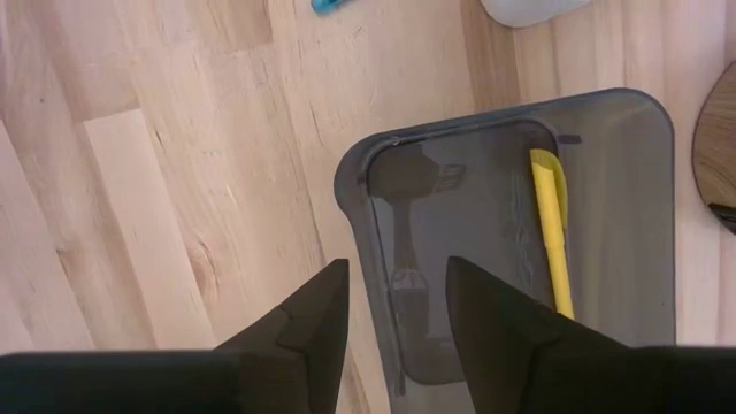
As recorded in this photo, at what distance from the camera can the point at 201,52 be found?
225mm

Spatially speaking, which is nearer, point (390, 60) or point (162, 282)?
point (390, 60)

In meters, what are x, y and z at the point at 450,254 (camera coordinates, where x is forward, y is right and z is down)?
(0.247, 0.057, 0.030)

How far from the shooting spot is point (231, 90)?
0.23 m

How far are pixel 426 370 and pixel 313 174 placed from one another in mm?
162

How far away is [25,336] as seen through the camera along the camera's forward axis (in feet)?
0.90

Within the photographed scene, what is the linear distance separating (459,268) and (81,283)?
0.28 meters

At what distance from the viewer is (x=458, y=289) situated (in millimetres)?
94

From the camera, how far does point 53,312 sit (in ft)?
0.89

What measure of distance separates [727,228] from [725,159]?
5.2 cm

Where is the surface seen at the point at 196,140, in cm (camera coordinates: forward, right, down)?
(23.8, -10.8, -4.4)

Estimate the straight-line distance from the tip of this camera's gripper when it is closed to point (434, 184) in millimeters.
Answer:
136

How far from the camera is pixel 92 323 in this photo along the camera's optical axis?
271 mm

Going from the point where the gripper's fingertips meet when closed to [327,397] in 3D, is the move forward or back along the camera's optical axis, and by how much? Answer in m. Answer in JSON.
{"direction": "back", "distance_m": 0.038}

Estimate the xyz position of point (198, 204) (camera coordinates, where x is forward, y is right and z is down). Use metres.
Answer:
(0.247, -0.110, -0.003)

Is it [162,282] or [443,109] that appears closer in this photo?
[443,109]

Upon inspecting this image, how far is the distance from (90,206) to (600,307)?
0.35 m

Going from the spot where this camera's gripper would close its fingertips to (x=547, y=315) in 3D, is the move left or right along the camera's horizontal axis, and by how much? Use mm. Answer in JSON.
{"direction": "right", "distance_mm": 24}

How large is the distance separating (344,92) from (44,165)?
0.674 feet

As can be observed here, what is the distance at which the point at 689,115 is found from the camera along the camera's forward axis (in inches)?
8.77

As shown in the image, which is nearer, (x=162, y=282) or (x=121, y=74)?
(x=121, y=74)

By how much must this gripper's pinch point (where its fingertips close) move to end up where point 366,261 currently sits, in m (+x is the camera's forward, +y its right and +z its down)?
(0.142, -0.009, 0.017)

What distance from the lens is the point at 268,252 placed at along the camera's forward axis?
0.830ft

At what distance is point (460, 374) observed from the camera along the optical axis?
26.8cm

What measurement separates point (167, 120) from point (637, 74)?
0.29 m
